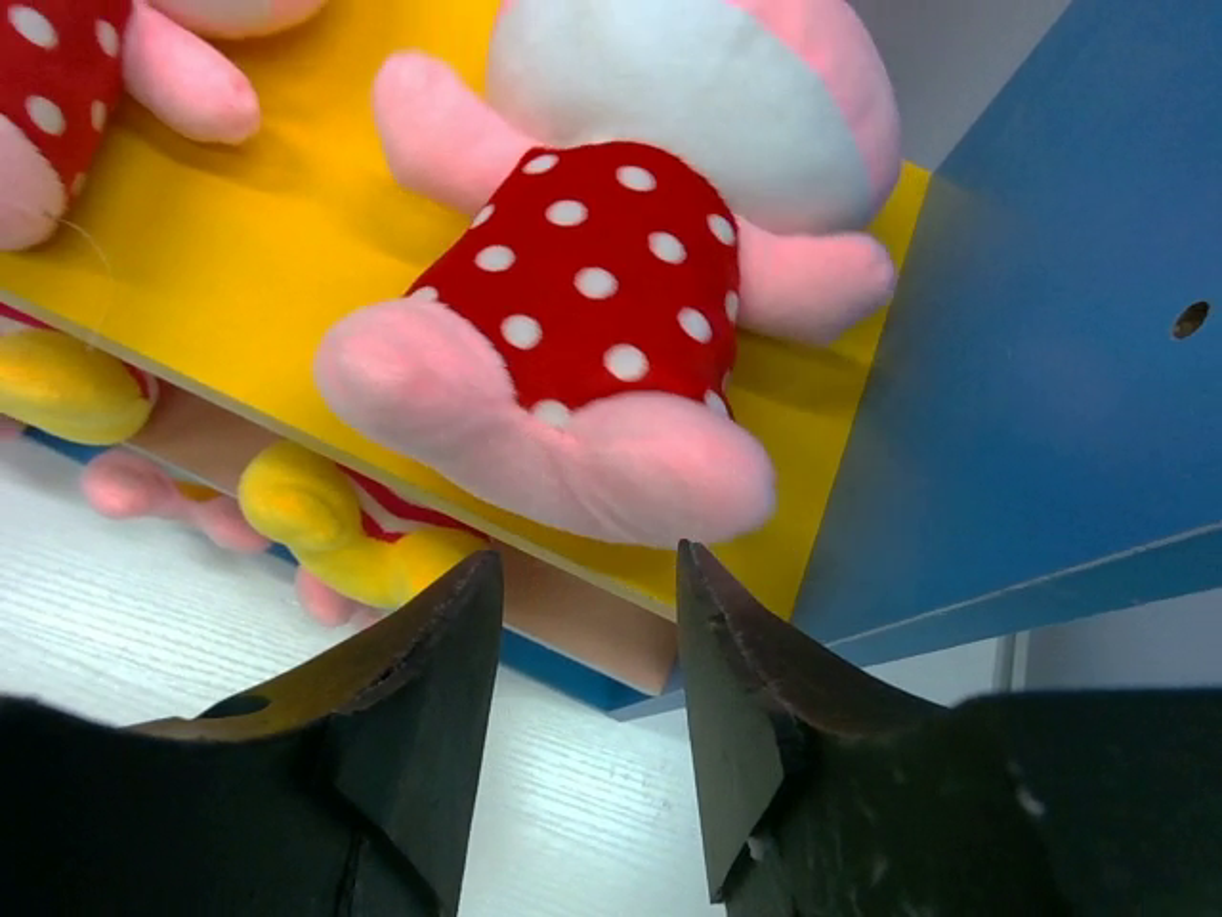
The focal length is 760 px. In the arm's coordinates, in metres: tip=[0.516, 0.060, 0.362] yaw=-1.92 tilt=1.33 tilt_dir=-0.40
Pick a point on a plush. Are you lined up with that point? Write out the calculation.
Plush: at (669, 170)
Going straight down, the gripper lands at: (554, 631)
Error right in the picture ≈ 0.020 m
Error up in the picture ≈ 0.104 m
Picture right, in the arm's axes = (cos(yaw), sin(yaw)) = (cos(-1.92), sin(-1.92)) = (-0.342, -0.940)
Picture up, in the arm's axes = (-sin(yaw), cos(yaw)) = (0.940, -0.342)
Move = error right × picture right + error up × picture up = 0.020 × (-0.342, -0.940) + 0.104 × (0.940, -0.342) = (0.091, -0.054) m
Goal = tip + move = (0.516, 0.060) + (0.091, -0.054) = (0.607, 0.006) m
Distance to move = √(0.091² + (-0.054)²) = 0.106 m
Lined up (within 0.02 m)? 0.106 ≥ 0.02, so no
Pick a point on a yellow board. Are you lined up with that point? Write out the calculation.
Yellow board: at (218, 262)
Going straight down, the gripper lands at: (554, 631)
Error right in the picture ≈ -0.103 m
Error up in the picture ≈ 0.102 m
Picture right, in the arm's axes = (cos(yaw), sin(yaw)) = (cos(-1.92), sin(-1.92)) = (-0.342, -0.940)
Picture up, in the arm's axes = (-sin(yaw), cos(yaw)) = (0.940, -0.342)
Move = error right × picture right + error up × picture up = -0.103 × (-0.342, -0.940) + 0.102 × (0.940, -0.342) = (0.131, 0.062) m
Goal = tip + move = (0.516, 0.060) + (0.131, 0.062) = (0.647, 0.122) m
Distance to move = √(0.131² + 0.062²) = 0.145 m
Lined up (within 0.02 m)? 0.145 ≥ 0.02, so no
